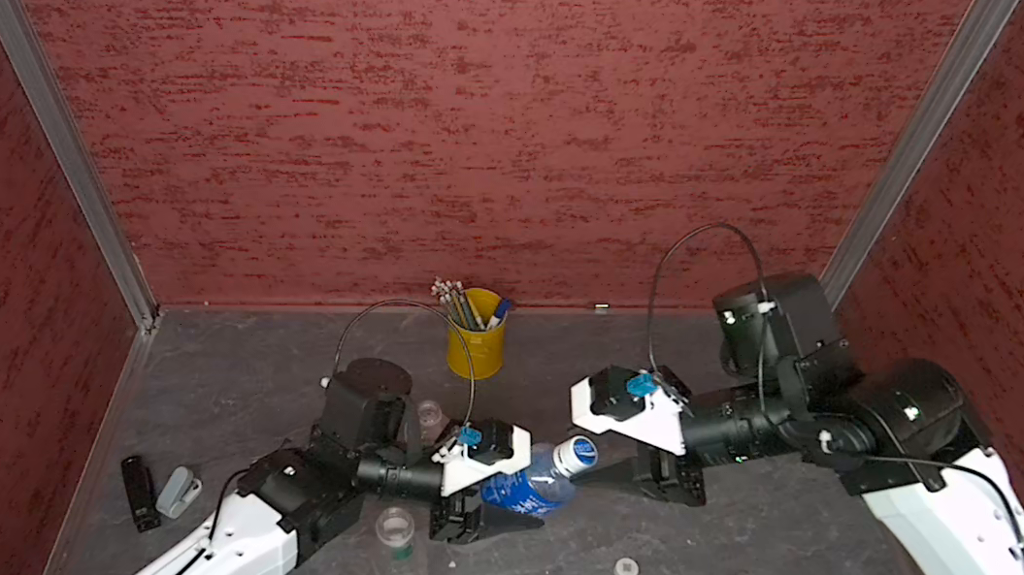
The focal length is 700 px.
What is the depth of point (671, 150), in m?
1.020
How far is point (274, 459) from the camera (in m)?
0.576
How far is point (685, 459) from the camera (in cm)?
53.4
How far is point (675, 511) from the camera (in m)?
0.995
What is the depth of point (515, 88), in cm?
94.5
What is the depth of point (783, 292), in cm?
45.8
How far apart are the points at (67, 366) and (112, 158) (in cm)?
31.3
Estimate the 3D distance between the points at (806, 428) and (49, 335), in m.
0.954
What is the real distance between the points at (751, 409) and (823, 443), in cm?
7.3
